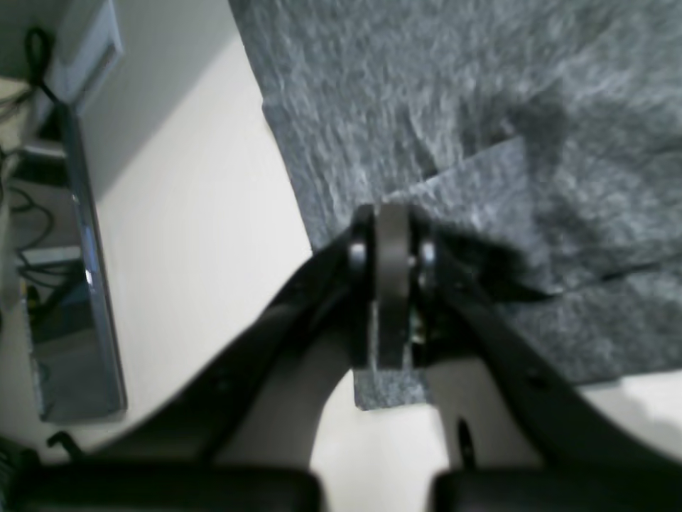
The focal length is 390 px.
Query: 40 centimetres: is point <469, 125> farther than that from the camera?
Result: no
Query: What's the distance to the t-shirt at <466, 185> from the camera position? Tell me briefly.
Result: That's 17.1 centimetres.
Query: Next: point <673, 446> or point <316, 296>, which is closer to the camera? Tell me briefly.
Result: Point <316, 296> is the nearer one.
